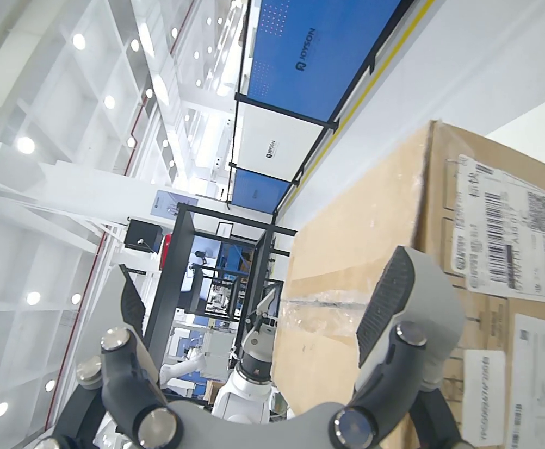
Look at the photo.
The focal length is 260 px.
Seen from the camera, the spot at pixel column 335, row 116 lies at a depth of 2698 mm.
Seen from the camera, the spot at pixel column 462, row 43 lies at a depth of 1246 mm.
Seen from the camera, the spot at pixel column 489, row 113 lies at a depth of 1008 mm.
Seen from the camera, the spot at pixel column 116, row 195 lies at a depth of 4018 mm.
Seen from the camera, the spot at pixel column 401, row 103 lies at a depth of 1688 mm.
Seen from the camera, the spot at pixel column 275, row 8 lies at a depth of 1917 mm.
